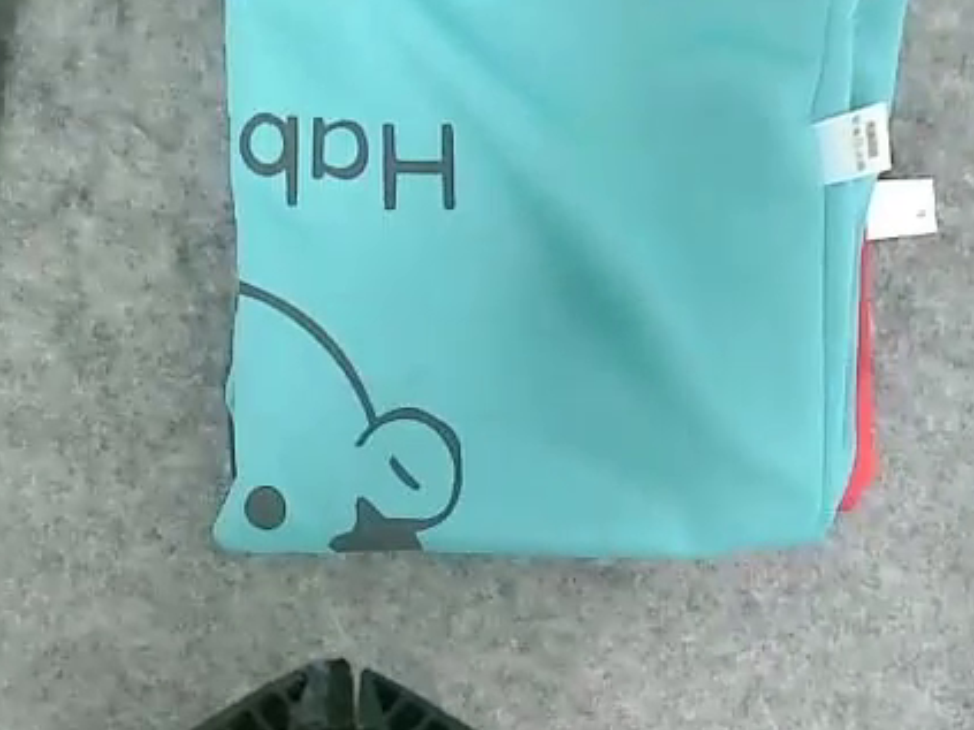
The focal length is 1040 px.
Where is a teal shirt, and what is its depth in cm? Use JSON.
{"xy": [562, 247], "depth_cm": 23.3}
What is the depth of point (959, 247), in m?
0.291
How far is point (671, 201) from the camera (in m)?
0.230
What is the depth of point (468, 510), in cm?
24.3
